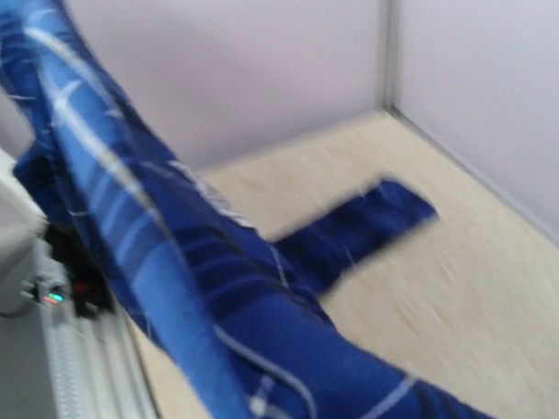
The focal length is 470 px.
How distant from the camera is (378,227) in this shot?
812 mm

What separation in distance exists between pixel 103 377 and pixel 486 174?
79.6 centimetres

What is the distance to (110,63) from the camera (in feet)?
2.64

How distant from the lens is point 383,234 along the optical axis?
0.80 m

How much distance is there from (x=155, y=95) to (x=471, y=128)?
0.64 metres

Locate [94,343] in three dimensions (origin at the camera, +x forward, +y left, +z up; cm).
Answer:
(67.4, 28.2, -20.5)

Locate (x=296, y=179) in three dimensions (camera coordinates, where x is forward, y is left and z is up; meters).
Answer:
(0.948, -0.034, 0.061)

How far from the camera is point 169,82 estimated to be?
88.3 cm

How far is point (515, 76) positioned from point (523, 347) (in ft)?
1.52

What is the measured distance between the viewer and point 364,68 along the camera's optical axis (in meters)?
1.09

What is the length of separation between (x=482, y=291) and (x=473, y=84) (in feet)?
1.36

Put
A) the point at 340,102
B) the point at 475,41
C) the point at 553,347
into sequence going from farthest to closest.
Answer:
the point at 340,102, the point at 475,41, the point at 553,347

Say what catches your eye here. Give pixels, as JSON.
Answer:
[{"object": "shirt", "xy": [215, 289]}]

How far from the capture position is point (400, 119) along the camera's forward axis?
1109 millimetres

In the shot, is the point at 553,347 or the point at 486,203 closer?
the point at 553,347

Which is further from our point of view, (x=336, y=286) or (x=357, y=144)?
(x=357, y=144)

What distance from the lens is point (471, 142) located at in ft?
3.04

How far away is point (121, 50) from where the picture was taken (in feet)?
2.62
